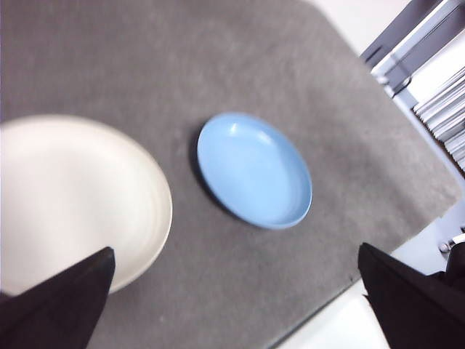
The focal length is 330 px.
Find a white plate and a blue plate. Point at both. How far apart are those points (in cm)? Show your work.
White plate: at (73, 196), depth: about 35.3 cm
Blue plate: at (254, 169), depth: about 51.2 cm
Gap across the image: about 20.3 cm
Depth gap = 51.2 - 35.3 = 15.9 cm
Straight-line distance = sqrt(gap across the image^2 + depth gap^2) = sqrt(20.3^2 + 15.9^2) = 25.8 cm
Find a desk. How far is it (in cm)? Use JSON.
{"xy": [144, 59], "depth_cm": 52.7}
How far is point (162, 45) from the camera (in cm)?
56.8
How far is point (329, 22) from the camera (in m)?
1.073
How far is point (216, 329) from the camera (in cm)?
35.5
